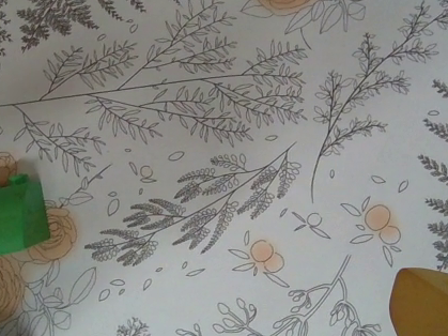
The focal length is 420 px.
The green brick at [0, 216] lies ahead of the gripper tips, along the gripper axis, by eight centimetres.
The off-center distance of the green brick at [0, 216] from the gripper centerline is eight centimetres left.
